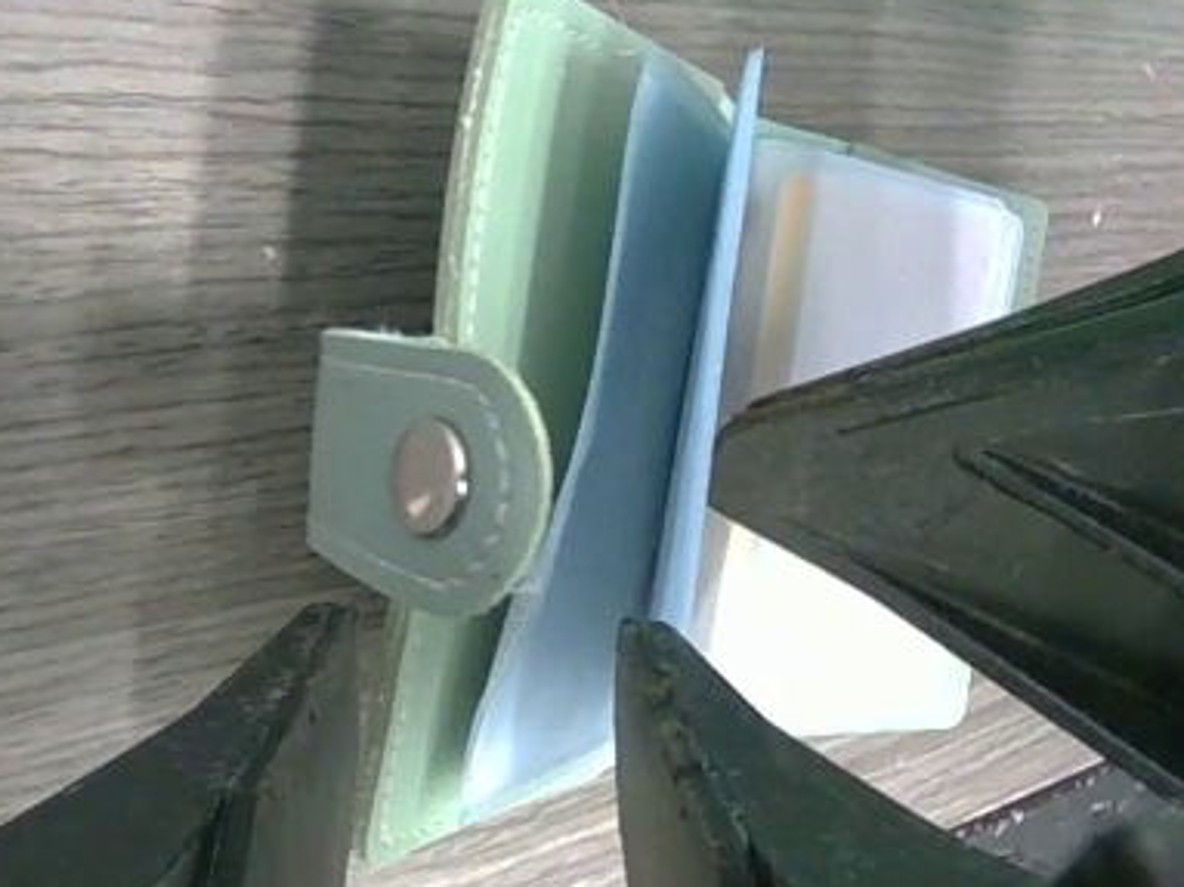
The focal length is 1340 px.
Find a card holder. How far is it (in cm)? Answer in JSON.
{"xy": [635, 307], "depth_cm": 17.4}
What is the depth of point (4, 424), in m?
0.154
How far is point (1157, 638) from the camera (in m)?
0.166
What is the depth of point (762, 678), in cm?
22.5
